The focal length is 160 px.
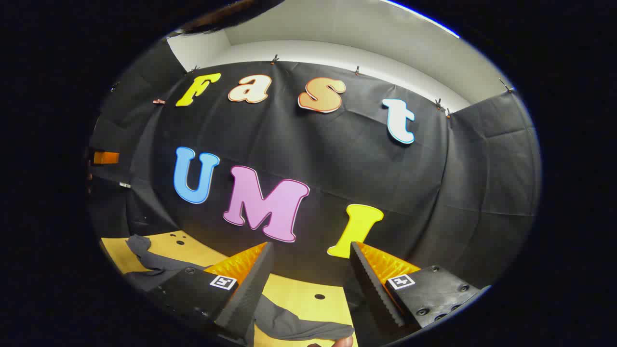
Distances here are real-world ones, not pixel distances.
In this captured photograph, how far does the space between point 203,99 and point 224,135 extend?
14.06 inches

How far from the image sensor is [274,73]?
2.219ft

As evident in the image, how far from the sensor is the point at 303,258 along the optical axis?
632mm

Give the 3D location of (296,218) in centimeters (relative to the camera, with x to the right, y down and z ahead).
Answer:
(-5.3, 19.0, 61.9)

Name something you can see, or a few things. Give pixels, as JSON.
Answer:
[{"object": "yellow table", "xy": [299, 296]}, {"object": "sleeve", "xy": [144, 253]}]

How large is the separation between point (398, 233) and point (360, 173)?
371 millimetres

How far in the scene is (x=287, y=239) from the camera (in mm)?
623

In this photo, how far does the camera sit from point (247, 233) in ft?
2.083

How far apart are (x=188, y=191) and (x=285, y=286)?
740 mm

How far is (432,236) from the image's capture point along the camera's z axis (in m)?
0.500

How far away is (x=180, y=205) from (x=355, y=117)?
1048 mm

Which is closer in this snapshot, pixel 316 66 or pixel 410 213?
pixel 410 213

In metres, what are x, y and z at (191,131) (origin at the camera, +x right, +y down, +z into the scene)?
(-0.638, -0.283, 0.614)

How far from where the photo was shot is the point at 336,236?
24.15 inches

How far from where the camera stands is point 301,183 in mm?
617

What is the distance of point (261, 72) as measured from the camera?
2.222 ft
